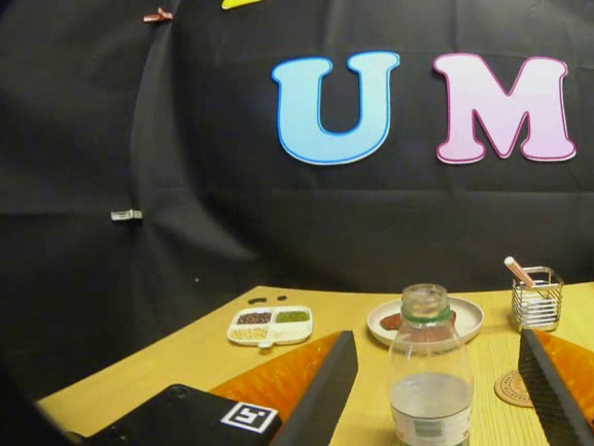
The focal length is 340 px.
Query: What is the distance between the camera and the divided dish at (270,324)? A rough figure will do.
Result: 0.61 m
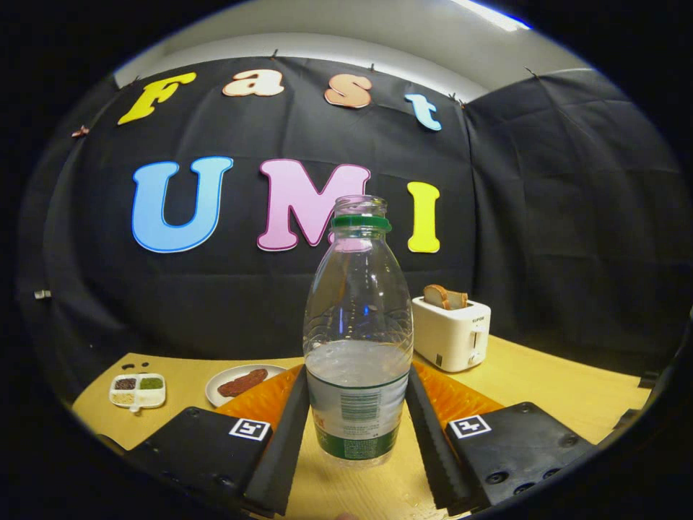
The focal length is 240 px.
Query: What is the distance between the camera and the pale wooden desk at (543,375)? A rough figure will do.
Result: 0.34 m
